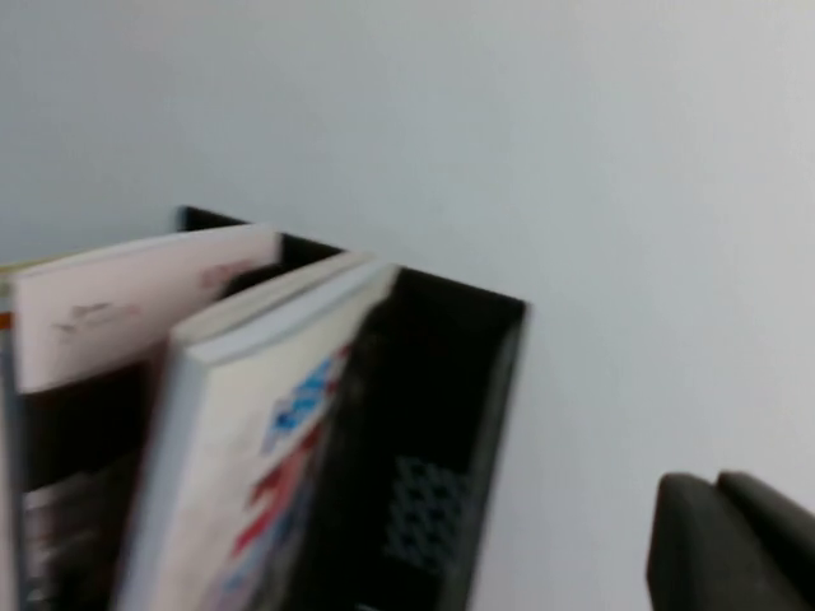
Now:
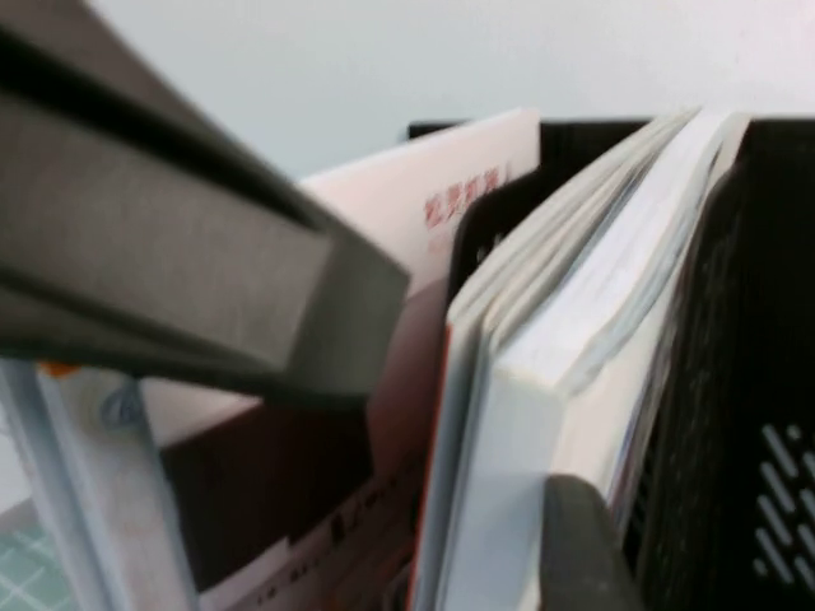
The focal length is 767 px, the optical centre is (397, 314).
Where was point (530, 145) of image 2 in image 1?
[269, 249]
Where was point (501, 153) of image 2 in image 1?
[250, 250]
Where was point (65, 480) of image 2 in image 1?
out of view
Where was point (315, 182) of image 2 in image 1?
[135, 252]
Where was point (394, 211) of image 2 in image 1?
[178, 277]
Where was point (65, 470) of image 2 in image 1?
out of view
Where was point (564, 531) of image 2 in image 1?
on the gripper
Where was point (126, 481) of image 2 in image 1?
out of view
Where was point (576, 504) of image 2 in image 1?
on the gripper
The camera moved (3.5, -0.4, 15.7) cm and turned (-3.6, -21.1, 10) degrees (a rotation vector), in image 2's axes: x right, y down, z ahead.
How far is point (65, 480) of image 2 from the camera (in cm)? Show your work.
Same point in image 1: out of view, so can't triangulate
Estimated depth ≈ 22.5 cm
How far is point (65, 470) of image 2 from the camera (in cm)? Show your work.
Same point in image 1: out of view, so can't triangulate
Estimated depth ≈ 22.2 cm
